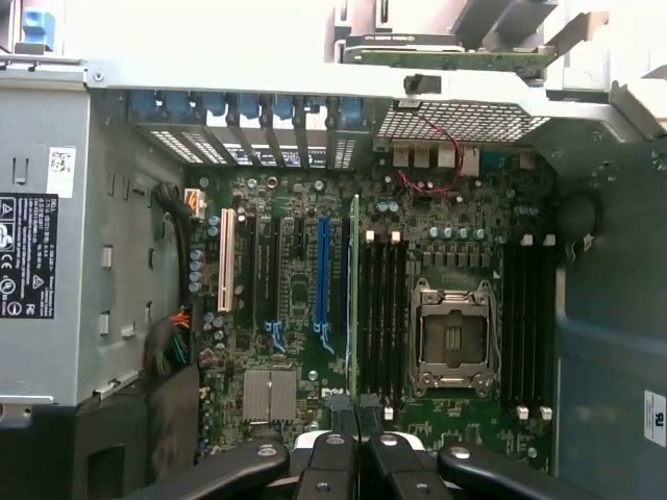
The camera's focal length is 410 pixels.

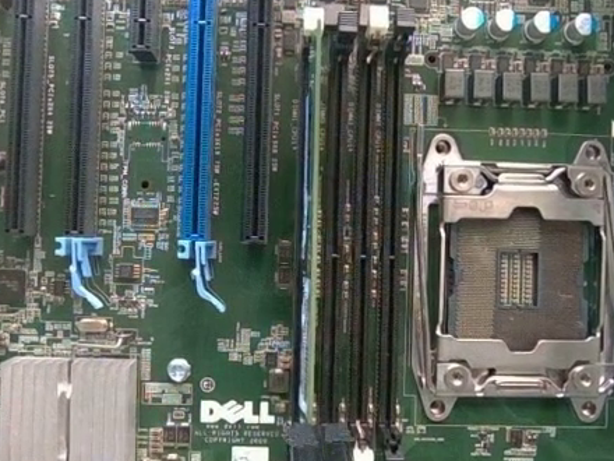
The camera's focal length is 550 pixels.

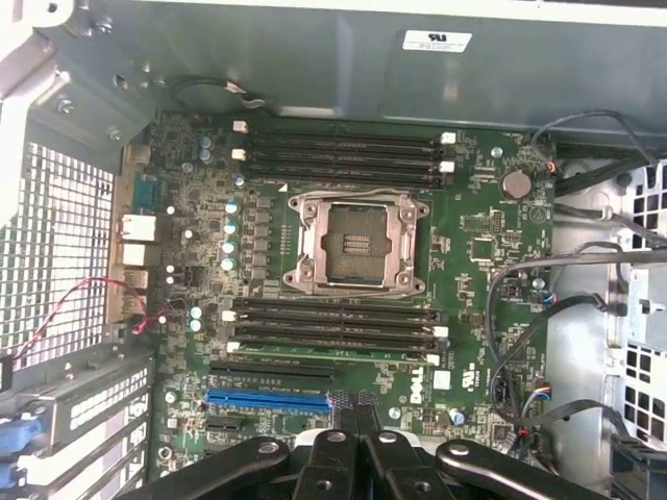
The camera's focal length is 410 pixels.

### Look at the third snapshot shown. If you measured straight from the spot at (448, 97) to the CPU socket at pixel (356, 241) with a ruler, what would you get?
The distance is about 11.5 centimetres.

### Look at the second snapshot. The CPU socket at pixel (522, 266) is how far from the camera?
Maybe 20.3 centimetres.

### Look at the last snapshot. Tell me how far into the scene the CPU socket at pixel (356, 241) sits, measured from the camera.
Depth: 30.3 centimetres.

